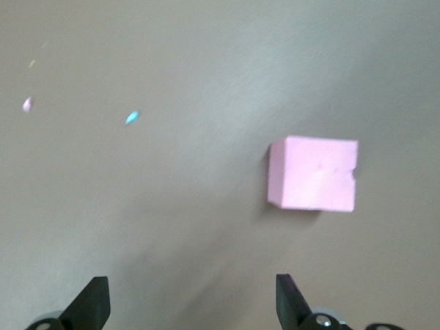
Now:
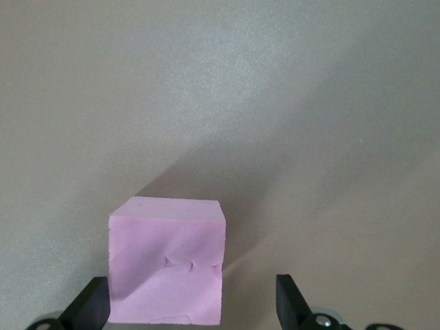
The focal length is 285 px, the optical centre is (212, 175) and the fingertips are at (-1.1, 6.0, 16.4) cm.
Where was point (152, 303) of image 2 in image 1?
[310, 193]
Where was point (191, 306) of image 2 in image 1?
[335, 195]
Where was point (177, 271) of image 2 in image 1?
[326, 173]
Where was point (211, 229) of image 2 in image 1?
[348, 146]
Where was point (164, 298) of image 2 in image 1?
[318, 189]
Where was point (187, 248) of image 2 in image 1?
[333, 158]
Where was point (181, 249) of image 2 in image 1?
[329, 158]
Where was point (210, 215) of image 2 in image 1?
[348, 141]
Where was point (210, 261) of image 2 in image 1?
[348, 167]
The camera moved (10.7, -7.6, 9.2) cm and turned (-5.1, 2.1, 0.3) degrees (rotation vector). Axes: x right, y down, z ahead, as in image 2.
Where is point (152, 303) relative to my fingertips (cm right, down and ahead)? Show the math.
Match in image 1: (310, 193)
Lens distortion: small
Without the rotation = (310, 193) rotated by (5.1, -2.1, -0.3) degrees = (298, 167)
Disparity in x = 298 − 152 = 146 px
Pixels from centre = 298 − 212 = 86 px
Depth = (focal length × move right − pixels from centre × move ahead) ÷ disparity = (285 × 10.7 − 86 × 9.2) ÷ 146 = (3049.5 − 791.2) ÷ 146 = 2258.3 ÷ 146 = 15.5 cm
Right of the camera = (x − centre x) × depth ÷ focal length = (152 − 212) × 15.5 ÷ 285 = -3.3 cm
Down from the camera = (y − centre y) × depth ÷ focal length = (303 − 175) × 15.5 ÷ 285 = 7.0 cm
From the fingertips = (right, down, depth) − fingertips = (-3.3, 7.0, 15.5) − (-1.1, 6.0, 16.4) = (-2.2, 1.0, -0.9) cm
Between the fingers? maybe
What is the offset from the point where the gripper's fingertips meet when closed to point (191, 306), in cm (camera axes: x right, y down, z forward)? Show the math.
Match in image 1: (335, 195)
Lens distortion: small
Without the rotation = (335, 195) rotated by (5.1, -2.1, -0.3) degrees = (323, 169)
Disparity in y = 169 − 306 = -137 px
Pixels from centre = 169 − 175 = -6 px
Depth = (focal length × move down − pixels from centre × move ahead) ÷ disparity = (285 × (-7.6) − (-6) × 9.2) ÷ (-137) = (-2166 − (-55.2)) ÷ (-137) = -2110.8 ÷ (-137) = 15.4 cm
Right of the camera = (x − centre x) × depth ÷ focal length = (191 − 212) × 15.4 ÷ 285 = -1.1 cm
Down from the camera = (y − centre y) × depth ÷ focal length = (306 − 175) × 15.4 ÷ 285 = 7.1 cm
From the fingertips = (right, down, depth) − fingertips = (-1.1, 7.1, 15.4) − (-1.1, 6.0, 16.4) = (0.0, 1.1, -1.0) cm
Between the fingers? maybe
